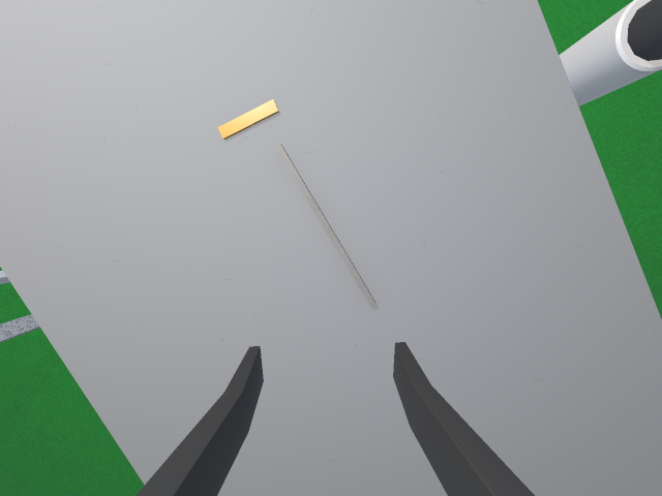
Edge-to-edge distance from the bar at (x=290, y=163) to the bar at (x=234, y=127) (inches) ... 1.6
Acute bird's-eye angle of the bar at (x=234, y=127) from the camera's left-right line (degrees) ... 24
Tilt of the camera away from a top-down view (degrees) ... 9
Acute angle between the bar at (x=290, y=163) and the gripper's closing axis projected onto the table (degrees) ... 60
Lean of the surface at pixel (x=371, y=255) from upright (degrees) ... 90
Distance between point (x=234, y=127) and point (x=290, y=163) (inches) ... 3.7
